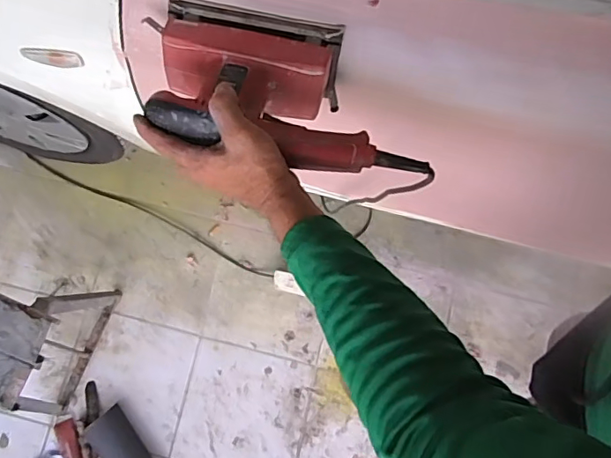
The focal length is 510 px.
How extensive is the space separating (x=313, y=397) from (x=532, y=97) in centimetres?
101.6

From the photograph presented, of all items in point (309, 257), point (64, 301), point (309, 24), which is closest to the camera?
point (309, 257)

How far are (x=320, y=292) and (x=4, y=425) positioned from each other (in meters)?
1.217

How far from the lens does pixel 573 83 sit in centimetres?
54.5

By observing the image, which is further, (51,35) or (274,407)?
(274,407)

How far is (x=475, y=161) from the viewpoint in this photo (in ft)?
2.285

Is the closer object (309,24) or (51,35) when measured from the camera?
(309,24)

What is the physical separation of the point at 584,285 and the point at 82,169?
55.32 inches

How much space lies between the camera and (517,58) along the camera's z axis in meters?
0.533

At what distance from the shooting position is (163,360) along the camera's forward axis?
1.319 metres

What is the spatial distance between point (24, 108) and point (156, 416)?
0.817m

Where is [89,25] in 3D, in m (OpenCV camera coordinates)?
(-0.277, -0.261, 0.619)

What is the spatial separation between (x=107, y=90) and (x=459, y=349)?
1.966 ft

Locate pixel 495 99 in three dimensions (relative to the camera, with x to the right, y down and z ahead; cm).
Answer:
(19.5, -13.7, 58.1)

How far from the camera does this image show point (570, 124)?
0.592 metres

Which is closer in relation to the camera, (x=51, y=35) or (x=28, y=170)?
(x=51, y=35)

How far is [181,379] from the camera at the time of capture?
131.8cm

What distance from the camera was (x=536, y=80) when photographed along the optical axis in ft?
1.803

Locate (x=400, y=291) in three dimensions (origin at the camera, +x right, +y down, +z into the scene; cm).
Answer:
(7.2, 4.9, 42.7)

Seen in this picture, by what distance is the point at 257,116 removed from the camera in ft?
1.661

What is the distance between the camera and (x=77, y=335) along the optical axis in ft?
4.165

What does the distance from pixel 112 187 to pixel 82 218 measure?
120 mm

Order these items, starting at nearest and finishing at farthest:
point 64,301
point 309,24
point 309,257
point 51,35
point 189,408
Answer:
point 309,257
point 309,24
point 51,35
point 64,301
point 189,408
